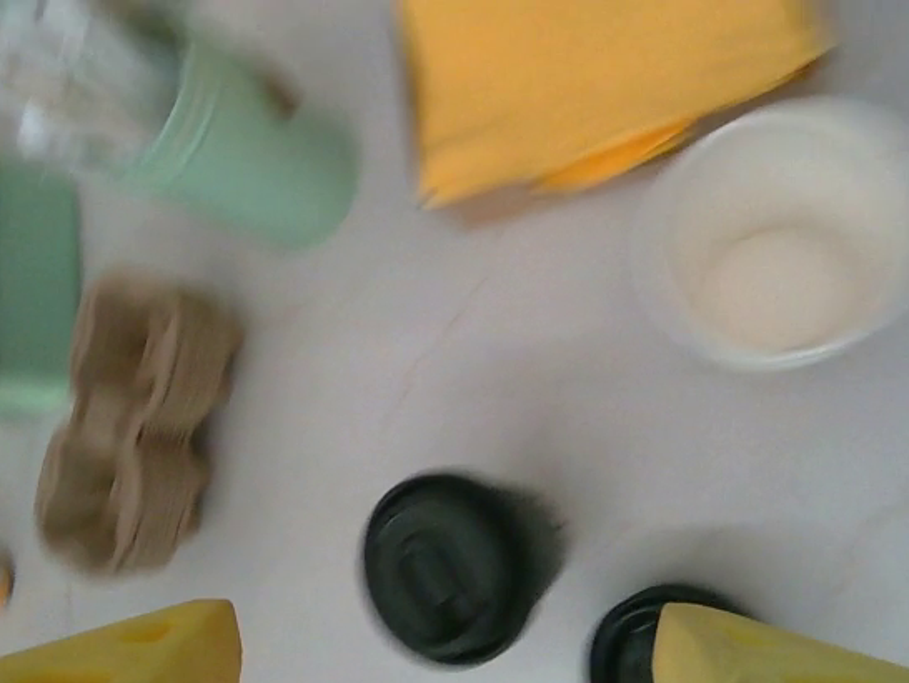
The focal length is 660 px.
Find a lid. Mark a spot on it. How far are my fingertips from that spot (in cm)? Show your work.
Where the fingertips would meet: at (448, 634), depth ~ 9.4 cm
Lid: at (448, 573), depth ~ 28.3 cm
Ahead = object depth - fingertip depth = 28.3 - 9.4 = 18.9 cm
Right of the fingertips ~ 0.3 cm
Down from the fingertips ~ 4.1 cm
Distance = sqrt(ahead**2 + right**2 + down**2) = sqrt(18.9**2 + 0.3**2 + 4.1**2) = 19.3 cm
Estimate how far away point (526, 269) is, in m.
0.41
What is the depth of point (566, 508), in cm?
38.6
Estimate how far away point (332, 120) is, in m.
0.46
